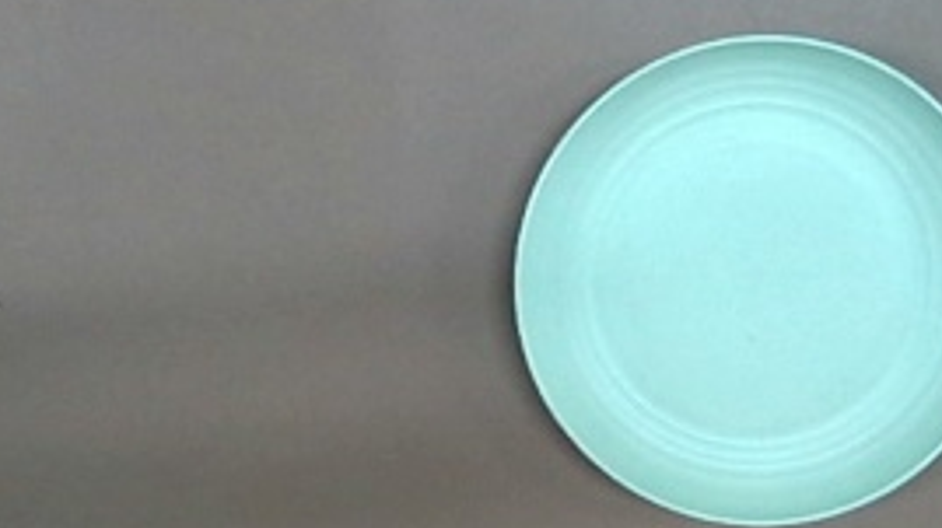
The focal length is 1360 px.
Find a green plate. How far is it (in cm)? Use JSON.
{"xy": [768, 243], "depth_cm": 63.2}
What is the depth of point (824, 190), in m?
0.628
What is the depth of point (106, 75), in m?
0.648
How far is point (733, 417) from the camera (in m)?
0.641
